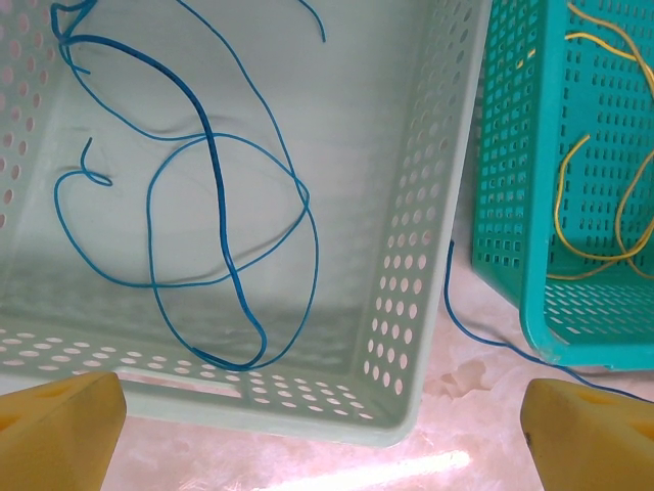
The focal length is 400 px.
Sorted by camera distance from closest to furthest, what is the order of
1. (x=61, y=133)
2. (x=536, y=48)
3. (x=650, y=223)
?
(x=536, y=48) < (x=61, y=133) < (x=650, y=223)

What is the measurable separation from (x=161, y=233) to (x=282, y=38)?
165 millimetres

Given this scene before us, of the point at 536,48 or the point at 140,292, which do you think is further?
the point at 140,292

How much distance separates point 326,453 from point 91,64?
31.0 cm

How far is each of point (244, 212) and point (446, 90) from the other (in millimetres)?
155

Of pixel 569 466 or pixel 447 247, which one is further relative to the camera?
pixel 447 247

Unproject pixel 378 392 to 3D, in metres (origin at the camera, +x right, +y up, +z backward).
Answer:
(0.036, -0.089, -0.250)

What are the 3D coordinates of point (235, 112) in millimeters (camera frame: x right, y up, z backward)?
(-59, 96, -281)

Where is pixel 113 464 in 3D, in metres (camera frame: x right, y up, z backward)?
(-0.132, -0.138, -0.255)

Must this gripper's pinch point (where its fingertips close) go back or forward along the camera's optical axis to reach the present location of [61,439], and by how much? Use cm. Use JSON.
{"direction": "back", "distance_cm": 2.0}

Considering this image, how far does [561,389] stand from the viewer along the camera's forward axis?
0.272 ft

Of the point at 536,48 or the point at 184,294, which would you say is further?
the point at 184,294

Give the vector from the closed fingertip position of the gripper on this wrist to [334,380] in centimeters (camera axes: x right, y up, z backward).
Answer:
(0.9, -5.8, -18.9)

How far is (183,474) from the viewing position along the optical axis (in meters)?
0.264

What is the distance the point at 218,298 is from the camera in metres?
0.274

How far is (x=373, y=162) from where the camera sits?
0.997 feet

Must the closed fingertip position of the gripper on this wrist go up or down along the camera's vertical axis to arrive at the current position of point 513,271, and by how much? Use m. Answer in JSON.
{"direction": "up", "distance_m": 0.020}

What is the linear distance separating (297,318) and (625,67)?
1.213 ft

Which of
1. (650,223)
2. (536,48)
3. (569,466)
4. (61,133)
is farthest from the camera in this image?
(650,223)

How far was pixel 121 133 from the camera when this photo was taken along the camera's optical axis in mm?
263

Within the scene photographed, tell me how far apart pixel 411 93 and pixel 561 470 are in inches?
11.20

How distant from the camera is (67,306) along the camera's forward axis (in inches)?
9.89

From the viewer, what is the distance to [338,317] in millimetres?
293

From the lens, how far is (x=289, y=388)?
0.797ft

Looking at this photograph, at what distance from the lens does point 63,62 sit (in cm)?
25.4

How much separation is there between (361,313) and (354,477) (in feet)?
0.391

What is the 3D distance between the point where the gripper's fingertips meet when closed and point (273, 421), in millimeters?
119
